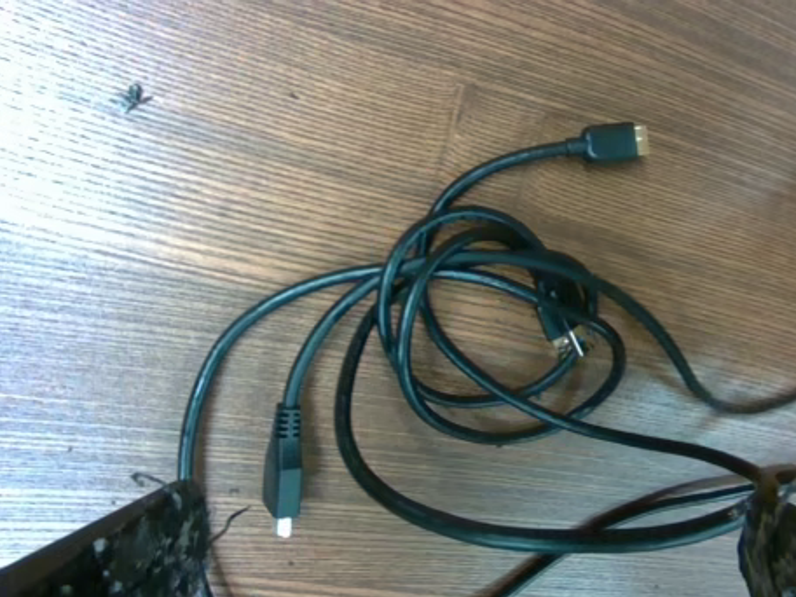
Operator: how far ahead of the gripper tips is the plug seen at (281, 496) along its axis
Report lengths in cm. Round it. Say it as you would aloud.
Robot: ten centimetres
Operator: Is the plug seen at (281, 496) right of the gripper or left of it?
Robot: left
